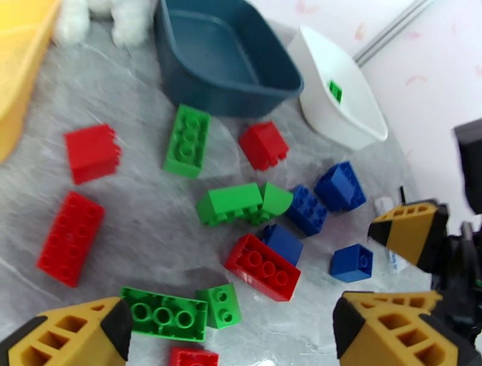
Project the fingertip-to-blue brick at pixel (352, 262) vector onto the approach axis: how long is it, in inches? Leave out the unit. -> 4.7
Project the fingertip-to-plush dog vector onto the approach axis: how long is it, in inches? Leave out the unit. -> 9.1
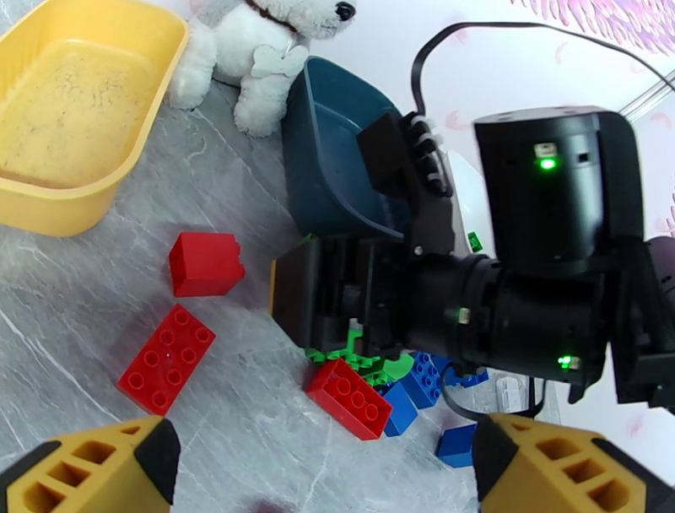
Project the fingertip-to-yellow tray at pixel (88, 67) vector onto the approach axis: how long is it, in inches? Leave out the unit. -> 9.2
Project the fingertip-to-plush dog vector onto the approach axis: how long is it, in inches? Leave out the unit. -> 9.9
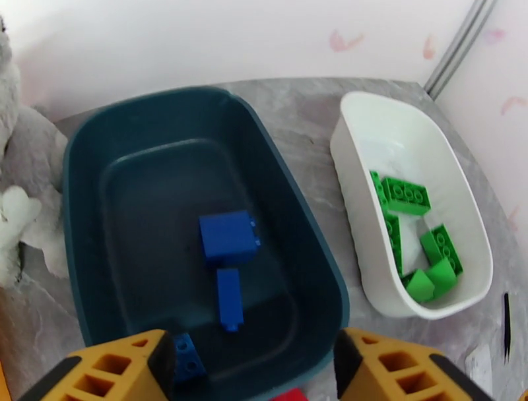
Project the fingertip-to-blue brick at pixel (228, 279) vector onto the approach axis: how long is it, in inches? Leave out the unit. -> 3.4
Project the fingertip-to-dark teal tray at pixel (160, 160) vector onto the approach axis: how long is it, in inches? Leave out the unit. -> 7.6
